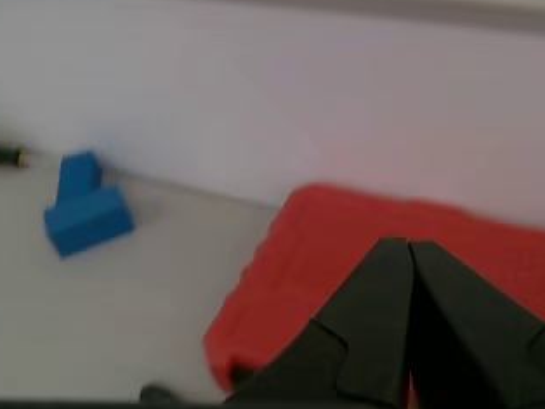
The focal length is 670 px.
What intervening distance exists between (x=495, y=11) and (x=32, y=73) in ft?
1.607

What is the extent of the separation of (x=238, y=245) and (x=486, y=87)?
308 millimetres

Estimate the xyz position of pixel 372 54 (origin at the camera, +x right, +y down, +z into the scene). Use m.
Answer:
(0.075, -0.112, 0.490)

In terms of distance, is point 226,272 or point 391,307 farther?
point 226,272

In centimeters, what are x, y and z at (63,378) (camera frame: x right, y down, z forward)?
(-17.6, 14.7, 61.1)

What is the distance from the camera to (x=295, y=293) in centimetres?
55.0

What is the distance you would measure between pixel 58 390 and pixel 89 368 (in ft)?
0.097

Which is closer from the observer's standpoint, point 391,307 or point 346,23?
point 391,307

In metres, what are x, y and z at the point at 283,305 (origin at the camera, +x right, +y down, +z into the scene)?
(0.010, 0.080, 0.545)

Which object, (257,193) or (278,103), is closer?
(278,103)

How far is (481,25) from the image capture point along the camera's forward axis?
1.397 feet

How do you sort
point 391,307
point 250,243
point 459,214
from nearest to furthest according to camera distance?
point 391,307 < point 459,214 < point 250,243

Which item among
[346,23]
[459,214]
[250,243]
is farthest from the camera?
[250,243]

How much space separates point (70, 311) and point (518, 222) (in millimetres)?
416

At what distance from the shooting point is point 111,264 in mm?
691

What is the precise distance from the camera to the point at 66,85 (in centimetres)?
69.9

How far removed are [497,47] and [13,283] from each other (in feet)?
1.697

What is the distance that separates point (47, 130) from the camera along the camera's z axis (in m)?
0.780

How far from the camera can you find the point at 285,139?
607 mm

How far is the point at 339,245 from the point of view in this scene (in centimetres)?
57.5

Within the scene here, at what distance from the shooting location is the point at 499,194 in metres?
0.538

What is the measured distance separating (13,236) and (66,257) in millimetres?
78

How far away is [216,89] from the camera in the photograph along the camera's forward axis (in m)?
0.599
